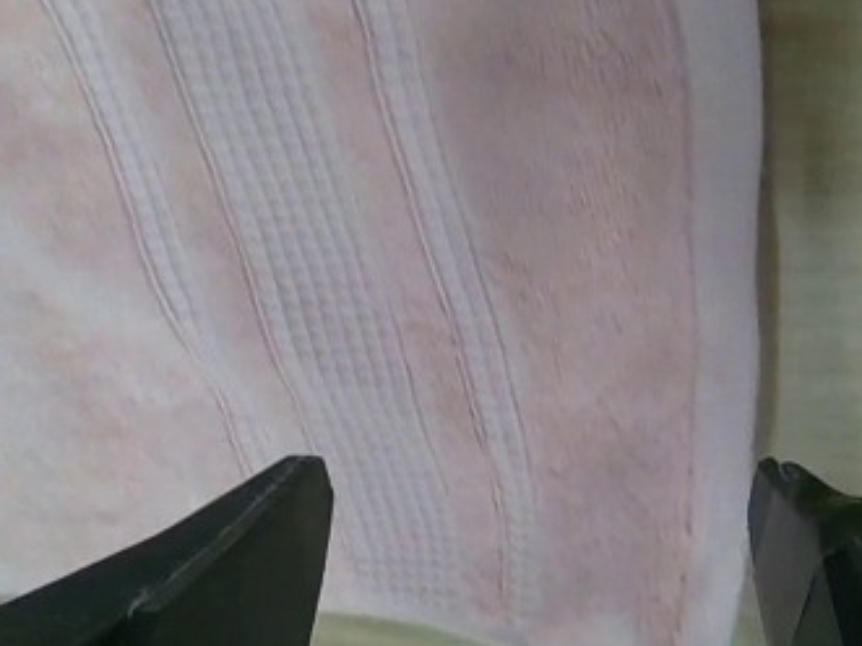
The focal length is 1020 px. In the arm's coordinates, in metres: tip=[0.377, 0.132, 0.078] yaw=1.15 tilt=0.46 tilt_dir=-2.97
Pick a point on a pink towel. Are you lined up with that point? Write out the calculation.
Pink towel: pixel (212, 105)
Spot straight below the gripper: (624, 303)
Error right in the picture: about -0.084 m
Error up in the picture: about 0.035 m
Picture right, in the arm's axes = (cos(yaw), sin(yaw)) = (cos(1.15), sin(1.15)) = (0.408, 0.913)
Picture up, in the arm's axes = (-sin(yaw), cos(yaw)) = (-0.913, 0.408)
Move = error right * picture right + error up * picture up = -0.084 * (0.408, 0.913) + 0.035 * (-0.913, 0.408) = (-0.066, -0.062) m
Goal = tip + move = (0.377, 0.132) + (-0.066, -0.062) = (0.311, 0.070) m
Distance to move = sqrt((-0.066)^2 + (-0.062)^2) = 0.091 m
Lined up (within 0.02 m)? 0.091 >= 0.02, so no
